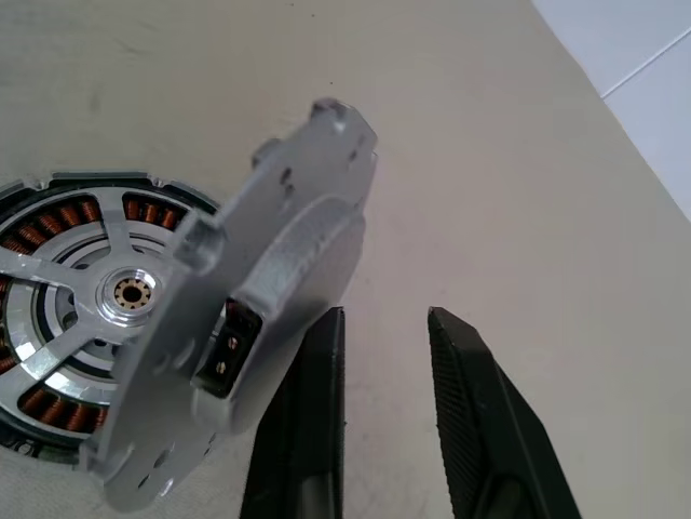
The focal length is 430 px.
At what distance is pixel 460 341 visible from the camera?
0.08m

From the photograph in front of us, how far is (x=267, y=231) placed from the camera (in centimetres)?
7.3

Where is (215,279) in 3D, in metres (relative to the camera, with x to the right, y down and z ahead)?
(-0.019, 0.003, 0.065)

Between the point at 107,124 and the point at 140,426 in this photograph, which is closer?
the point at 140,426

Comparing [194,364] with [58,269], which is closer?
[194,364]

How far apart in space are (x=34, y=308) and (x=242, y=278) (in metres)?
0.10

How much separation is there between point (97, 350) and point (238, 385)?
0.274 ft

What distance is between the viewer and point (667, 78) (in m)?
0.50

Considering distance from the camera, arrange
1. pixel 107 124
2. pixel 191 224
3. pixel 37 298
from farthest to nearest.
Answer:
pixel 107 124, pixel 37 298, pixel 191 224

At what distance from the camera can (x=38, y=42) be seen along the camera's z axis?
0.19 meters

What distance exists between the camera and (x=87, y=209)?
0.476ft

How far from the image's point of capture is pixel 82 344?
128 mm

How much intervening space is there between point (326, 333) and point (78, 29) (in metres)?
0.22

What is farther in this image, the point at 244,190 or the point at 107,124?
the point at 107,124

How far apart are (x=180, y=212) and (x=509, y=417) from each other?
133mm

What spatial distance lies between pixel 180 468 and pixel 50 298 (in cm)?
7.0

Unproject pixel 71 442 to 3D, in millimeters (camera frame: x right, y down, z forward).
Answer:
(-78, 53, 121)

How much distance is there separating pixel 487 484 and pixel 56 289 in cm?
13.4

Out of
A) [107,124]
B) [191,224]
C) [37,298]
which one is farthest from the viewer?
[107,124]

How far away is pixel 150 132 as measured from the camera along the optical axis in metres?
0.20

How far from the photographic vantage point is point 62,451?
0.12m

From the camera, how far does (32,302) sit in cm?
12.7

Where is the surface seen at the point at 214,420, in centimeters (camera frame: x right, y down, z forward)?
(-2.3, 3.0, 7.8)
